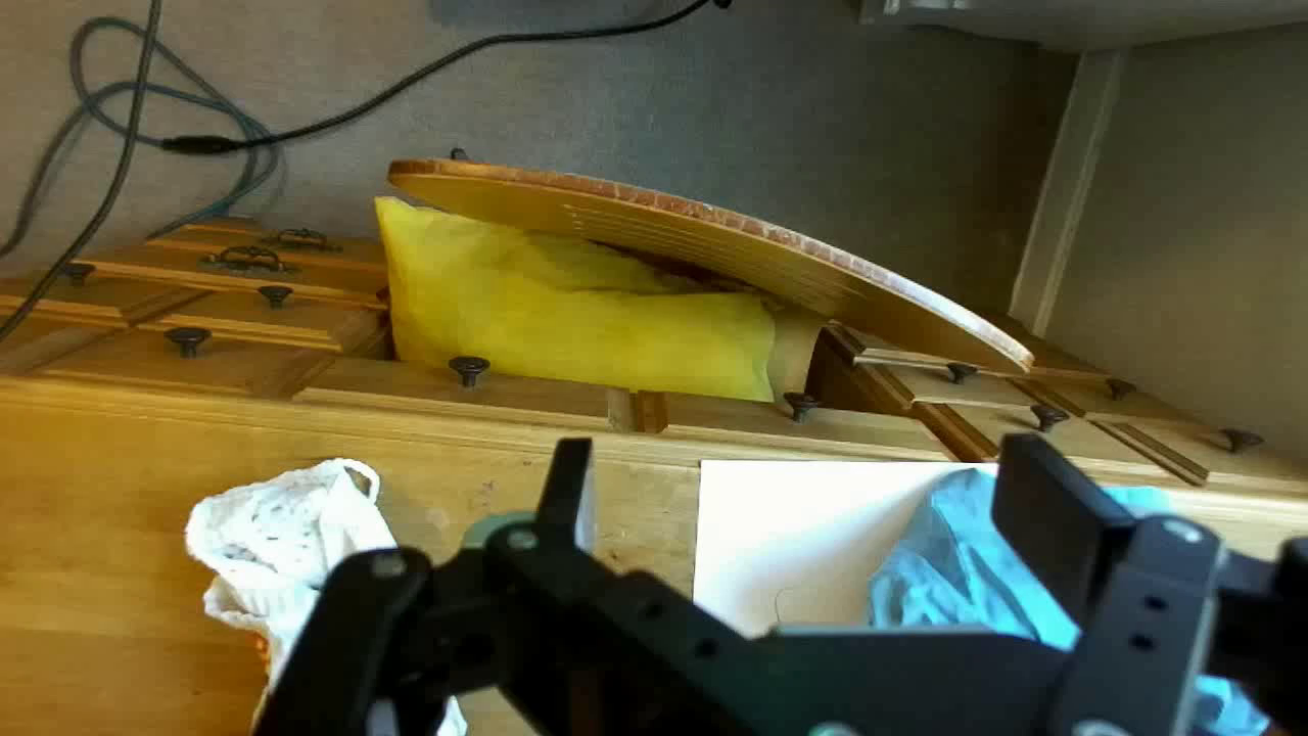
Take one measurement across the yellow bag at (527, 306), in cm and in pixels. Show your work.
Physical span: about 36.6 cm
Edges: (390, 277), (767, 359)
Span in pixels = sqrt((767 - 390)^2 + (359 - 277)^2) = 386 px
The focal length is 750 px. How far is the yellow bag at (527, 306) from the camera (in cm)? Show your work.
Distance = focal length * physical span / span in pixels = 750 * 36.6 / 386 = 71.1 cm
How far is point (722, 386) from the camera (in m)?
0.691
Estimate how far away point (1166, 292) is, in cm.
90.3
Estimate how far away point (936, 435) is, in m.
0.602
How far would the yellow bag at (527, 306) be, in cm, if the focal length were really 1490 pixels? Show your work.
Distance = focal length * physical span / span in pixels = 1490 * 36.6 / 386 = 141.3 cm
